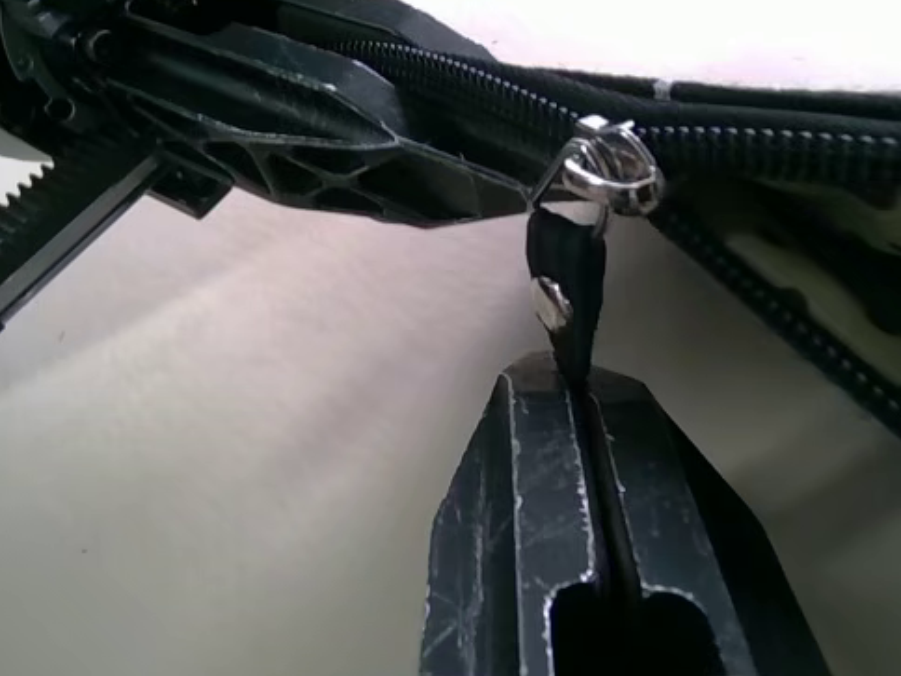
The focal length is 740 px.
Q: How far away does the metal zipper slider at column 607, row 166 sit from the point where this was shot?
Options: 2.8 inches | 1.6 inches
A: 2.8 inches
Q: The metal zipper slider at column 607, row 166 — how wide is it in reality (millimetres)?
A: 10 millimetres
